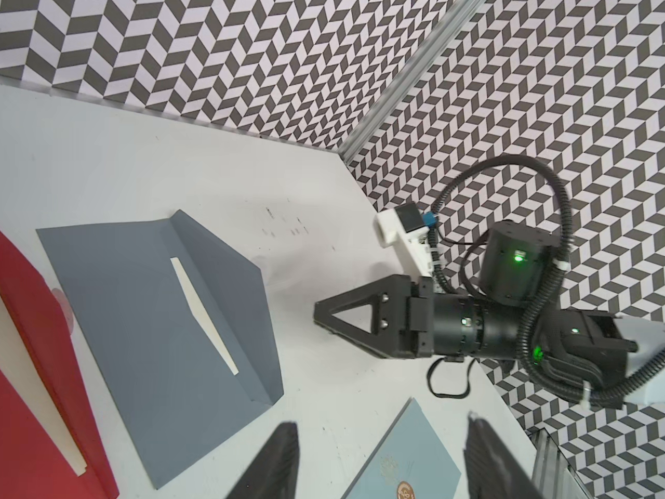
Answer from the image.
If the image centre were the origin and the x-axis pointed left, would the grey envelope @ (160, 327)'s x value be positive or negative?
positive
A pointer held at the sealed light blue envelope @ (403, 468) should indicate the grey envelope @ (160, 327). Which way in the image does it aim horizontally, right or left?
left
